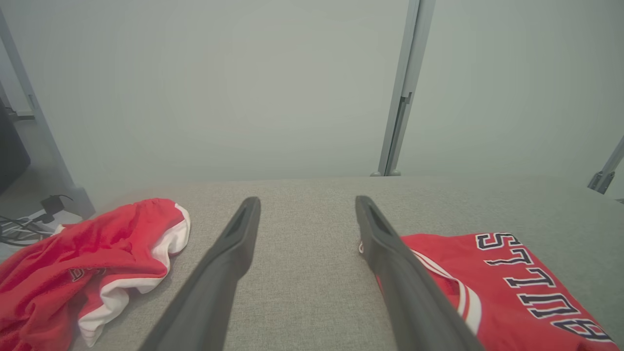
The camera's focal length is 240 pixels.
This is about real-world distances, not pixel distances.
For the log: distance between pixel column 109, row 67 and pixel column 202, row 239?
56.3cm

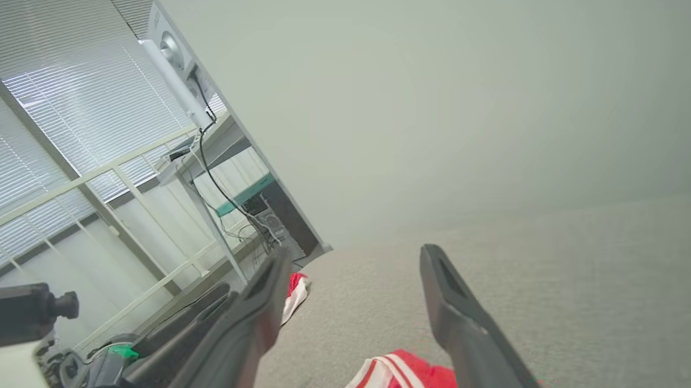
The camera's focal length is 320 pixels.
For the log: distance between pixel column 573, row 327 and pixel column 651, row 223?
13.8cm

